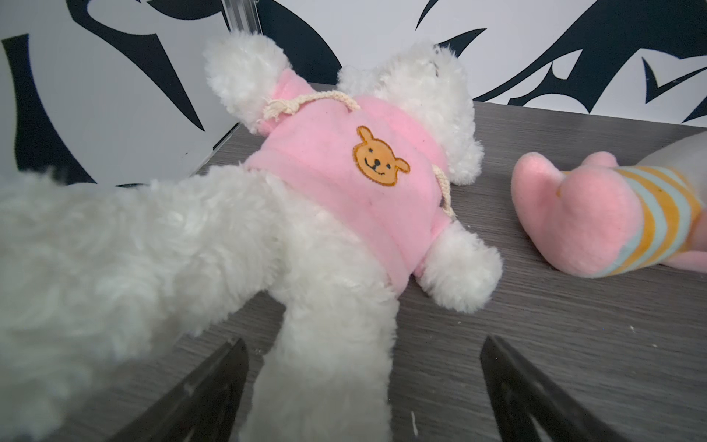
(1) How far is the spot at (275, 100) from me, looking through this camera?
Solution: 5 in
(2) How far is the spot at (424, 307) from me, looking through this camera?
Solution: 7 in
(3) How far is the spot at (318, 375) from me, looking through this camera?
Solution: 3 in
(4) How far is the spot at (191, 158) from me, looking through this camera?
Solution: 14 in
(5) How far is the spot at (174, 76) from me, looking through this camera?
Solution: 12 in
(6) How far is the spot at (299, 108) from me, looking through this camera?
Solution: 5 in
(7) The spot at (154, 50) — depth?
Solution: 11 in
